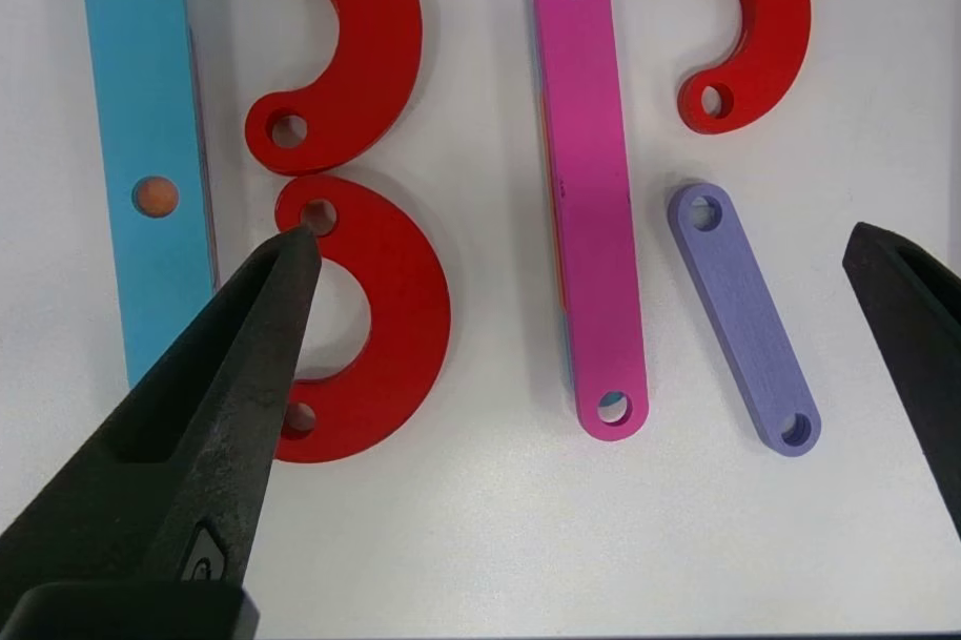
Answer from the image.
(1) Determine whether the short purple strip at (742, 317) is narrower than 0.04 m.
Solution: yes
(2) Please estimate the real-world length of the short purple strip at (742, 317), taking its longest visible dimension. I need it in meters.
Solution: around 0.088 m
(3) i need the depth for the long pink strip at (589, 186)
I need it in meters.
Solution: around 0.182 m
